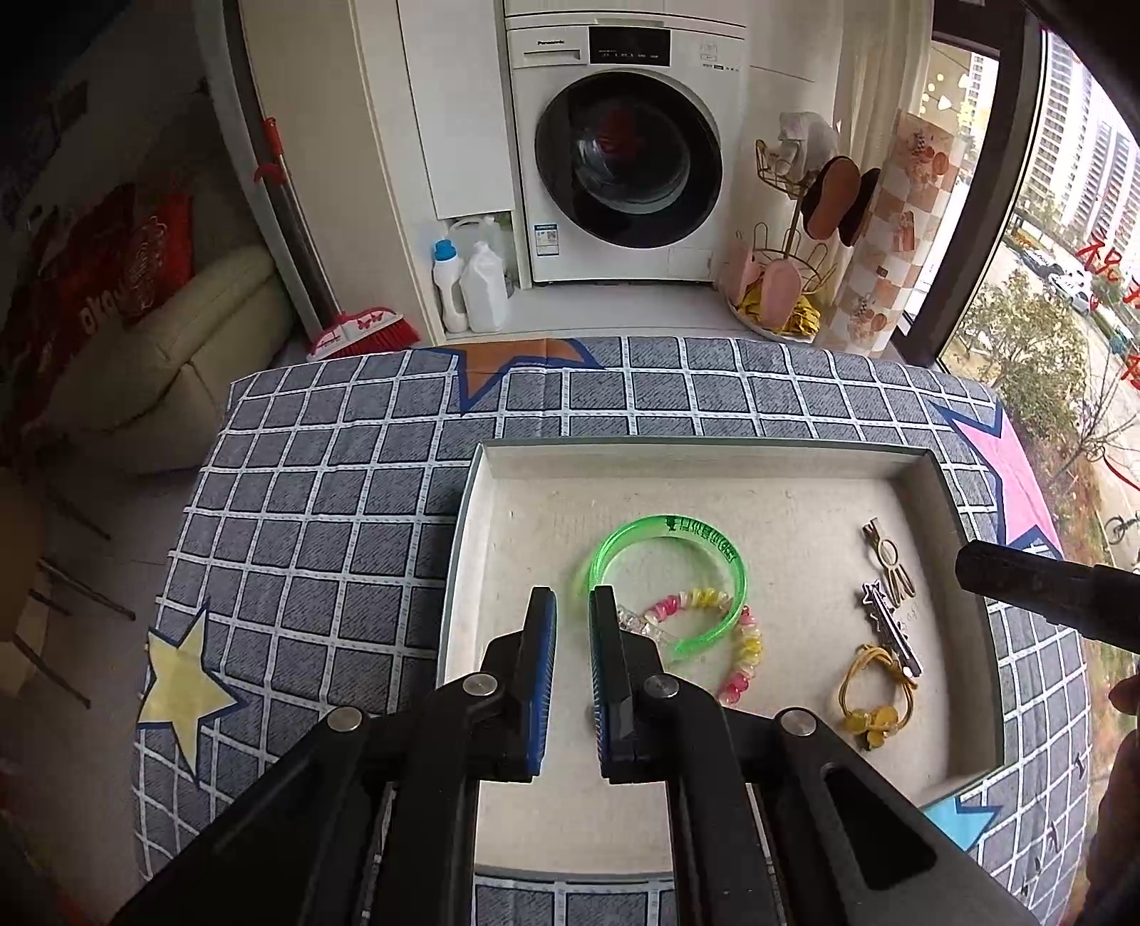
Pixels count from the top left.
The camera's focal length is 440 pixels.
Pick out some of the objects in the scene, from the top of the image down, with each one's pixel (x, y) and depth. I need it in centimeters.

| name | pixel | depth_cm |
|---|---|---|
| white plastic bottle | [448, 267] | 106.3 |
| white plastic bottle | [482, 282] | 107.7 |
| red broom | [379, 329] | 97.1 |
| shallow white box | [532, 513] | 24.3 |
| green bangle | [703, 534] | 21.8 |
| gold hair clip | [900, 586] | 20.2 |
| silver hair clip | [892, 638] | 18.1 |
| colorful beaded bracelet | [748, 647] | 18.8 |
| yellow hair tie | [883, 722] | 15.8 |

